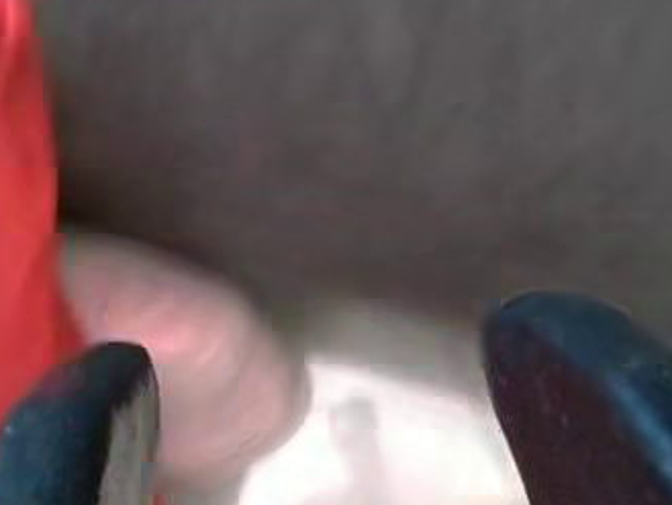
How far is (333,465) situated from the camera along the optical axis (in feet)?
2.10

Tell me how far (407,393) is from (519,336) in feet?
1.85

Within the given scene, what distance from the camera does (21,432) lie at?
0.215 feet

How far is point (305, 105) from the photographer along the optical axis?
10.66 inches

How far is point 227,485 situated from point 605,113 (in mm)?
474

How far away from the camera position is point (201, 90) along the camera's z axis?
27.4 centimetres

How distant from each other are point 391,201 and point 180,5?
0.306ft

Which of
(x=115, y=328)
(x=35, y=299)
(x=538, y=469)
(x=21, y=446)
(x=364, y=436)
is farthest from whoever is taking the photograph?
(x=364, y=436)

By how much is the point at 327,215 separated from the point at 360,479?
1.292 feet

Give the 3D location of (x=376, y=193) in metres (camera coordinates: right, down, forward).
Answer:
(0.013, -0.019, 0.282)

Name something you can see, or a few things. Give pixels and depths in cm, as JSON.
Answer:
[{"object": "pale pinkish cushion", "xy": [176, 350], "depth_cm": 37.7}]

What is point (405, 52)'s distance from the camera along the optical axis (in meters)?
0.26

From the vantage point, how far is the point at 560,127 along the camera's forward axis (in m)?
0.26

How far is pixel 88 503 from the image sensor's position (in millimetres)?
61

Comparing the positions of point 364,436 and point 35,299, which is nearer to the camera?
point 35,299

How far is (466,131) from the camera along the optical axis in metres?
0.27

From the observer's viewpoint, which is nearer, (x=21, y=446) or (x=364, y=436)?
(x=21, y=446)

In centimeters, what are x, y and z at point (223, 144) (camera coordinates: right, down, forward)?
(-3.9, -3.7, 28.3)
